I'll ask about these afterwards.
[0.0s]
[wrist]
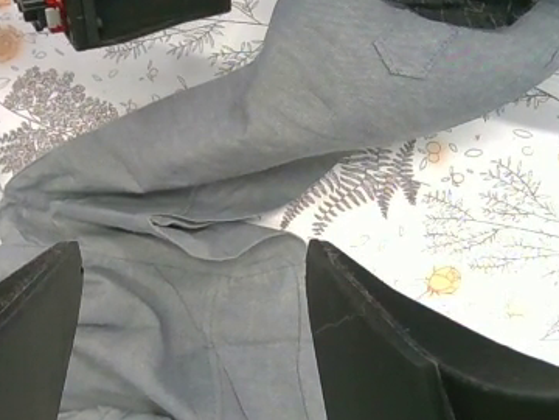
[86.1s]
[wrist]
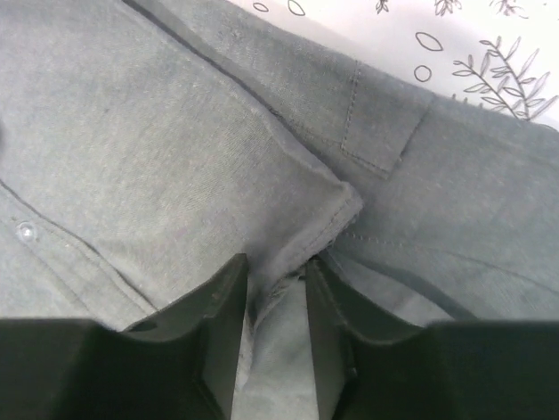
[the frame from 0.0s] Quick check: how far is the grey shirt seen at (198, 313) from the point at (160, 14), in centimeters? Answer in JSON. {"result_cm": 20.2}
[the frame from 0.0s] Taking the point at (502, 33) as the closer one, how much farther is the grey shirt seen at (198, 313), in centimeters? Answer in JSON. {"result_cm": 11.0}
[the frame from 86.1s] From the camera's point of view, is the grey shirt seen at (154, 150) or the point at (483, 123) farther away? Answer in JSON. {"result": "grey shirt seen at (154, 150)"}
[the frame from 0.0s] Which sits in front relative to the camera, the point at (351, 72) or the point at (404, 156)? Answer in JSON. {"result": "point at (351, 72)"}
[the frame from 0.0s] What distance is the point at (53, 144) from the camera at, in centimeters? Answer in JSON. {"result_cm": 42.6}
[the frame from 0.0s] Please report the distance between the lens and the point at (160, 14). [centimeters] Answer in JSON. {"result_cm": 28.3}
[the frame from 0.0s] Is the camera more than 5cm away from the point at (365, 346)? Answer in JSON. {"result": true}
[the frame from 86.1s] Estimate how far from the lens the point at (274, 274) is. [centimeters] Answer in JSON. {"result_cm": 15.1}
